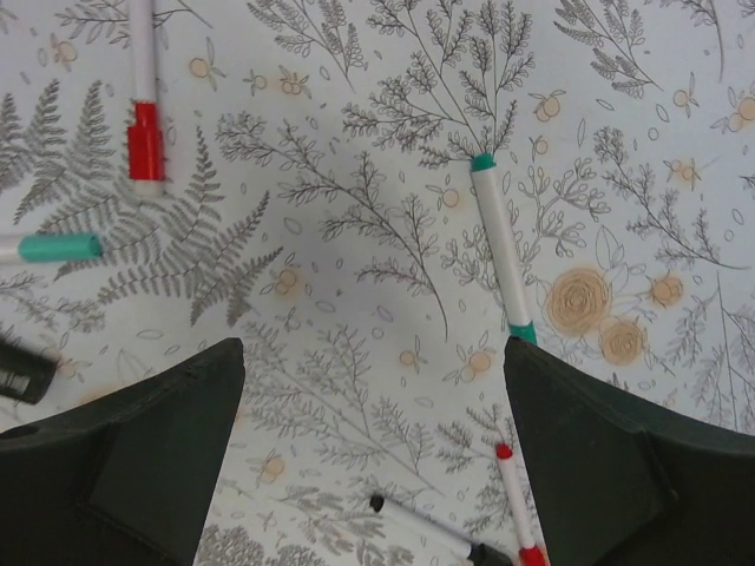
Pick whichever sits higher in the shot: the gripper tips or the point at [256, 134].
the point at [256, 134]

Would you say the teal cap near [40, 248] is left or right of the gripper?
left

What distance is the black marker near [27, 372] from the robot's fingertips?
7.2 inches

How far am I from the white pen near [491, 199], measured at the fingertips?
4.8 inches

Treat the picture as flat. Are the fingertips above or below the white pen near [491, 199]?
below

